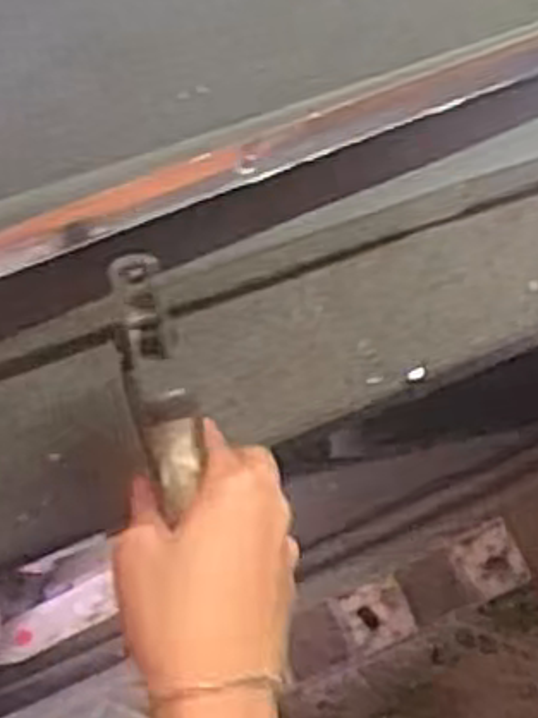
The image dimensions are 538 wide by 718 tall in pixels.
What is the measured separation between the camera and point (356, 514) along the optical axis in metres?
1.315

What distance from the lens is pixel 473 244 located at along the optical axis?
609mm

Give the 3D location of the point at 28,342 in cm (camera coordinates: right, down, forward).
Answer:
(-11.2, -0.9, 54.9)

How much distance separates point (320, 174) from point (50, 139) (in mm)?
156

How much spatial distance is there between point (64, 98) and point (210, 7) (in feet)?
0.337

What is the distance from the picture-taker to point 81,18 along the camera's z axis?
2.143 ft

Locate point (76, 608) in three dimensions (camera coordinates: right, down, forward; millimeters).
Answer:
(-197, 252, 1248)

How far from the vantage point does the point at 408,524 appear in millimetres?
1350

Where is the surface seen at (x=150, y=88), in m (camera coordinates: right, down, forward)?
(-0.066, -0.151, 0.639)

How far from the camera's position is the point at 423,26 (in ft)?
2.189

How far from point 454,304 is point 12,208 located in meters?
0.223

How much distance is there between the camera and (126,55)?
2.132 ft

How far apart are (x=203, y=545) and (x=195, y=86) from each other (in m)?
0.297

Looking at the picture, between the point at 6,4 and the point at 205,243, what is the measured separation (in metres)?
0.211

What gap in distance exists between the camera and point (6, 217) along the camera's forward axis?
523 millimetres

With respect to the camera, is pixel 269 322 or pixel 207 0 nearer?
pixel 269 322

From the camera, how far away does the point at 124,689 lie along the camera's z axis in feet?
4.420

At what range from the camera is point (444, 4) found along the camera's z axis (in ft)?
2.205

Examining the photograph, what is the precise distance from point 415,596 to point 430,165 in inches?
36.73
